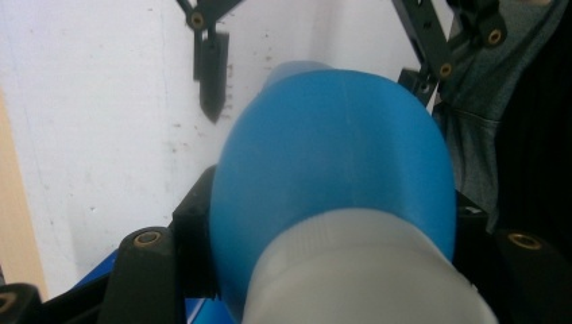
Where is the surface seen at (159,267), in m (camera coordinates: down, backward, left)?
(0.023, -0.063, 0.027)

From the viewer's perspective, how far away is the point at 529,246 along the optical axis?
6.8 centimetres

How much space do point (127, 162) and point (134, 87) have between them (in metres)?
0.095

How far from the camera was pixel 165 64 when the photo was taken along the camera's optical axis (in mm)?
325

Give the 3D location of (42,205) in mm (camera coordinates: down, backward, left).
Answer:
(59, -394, 331)

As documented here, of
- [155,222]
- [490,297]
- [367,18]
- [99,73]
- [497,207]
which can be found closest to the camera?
[490,297]

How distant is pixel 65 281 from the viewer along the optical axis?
0.434 meters

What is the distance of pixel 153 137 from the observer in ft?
1.157

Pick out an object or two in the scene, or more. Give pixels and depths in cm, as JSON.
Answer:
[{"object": "white cap", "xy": [364, 277], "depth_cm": 4.8}]

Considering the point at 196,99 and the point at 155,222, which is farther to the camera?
the point at 155,222

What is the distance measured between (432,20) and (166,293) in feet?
0.478

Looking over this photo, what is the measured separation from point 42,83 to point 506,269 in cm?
45.0

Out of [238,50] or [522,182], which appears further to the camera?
[522,182]

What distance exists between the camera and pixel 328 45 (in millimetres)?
308

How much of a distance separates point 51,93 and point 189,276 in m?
0.382

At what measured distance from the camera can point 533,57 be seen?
0.369 meters

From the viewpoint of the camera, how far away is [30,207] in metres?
0.397

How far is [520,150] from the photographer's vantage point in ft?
1.270
